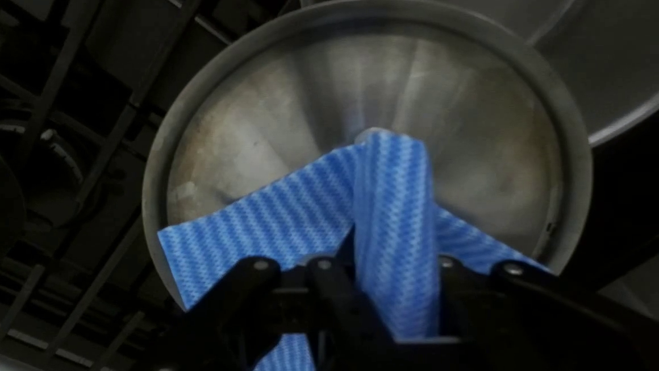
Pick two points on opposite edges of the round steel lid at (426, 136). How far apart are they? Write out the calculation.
Physical span ≈ 18.5 cm
Endpoints: (150, 155), (583, 126)
Span in the image = √((583 − 150)² + (155 − 126)²) = 434 px
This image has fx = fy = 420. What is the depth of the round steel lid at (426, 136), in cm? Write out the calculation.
Depth = focal length × physical span ÷ span in the image = 420 × 18.5 ÷ 434 = 17.9 cm
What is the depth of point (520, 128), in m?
0.181
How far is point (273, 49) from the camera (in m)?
0.172
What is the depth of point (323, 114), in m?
0.182
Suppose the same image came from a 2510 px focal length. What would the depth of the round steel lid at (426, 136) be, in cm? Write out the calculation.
Depth = focal length × physical span ÷ span in the image = 2510 × 18.5 ÷ 434 = 107.0 cm
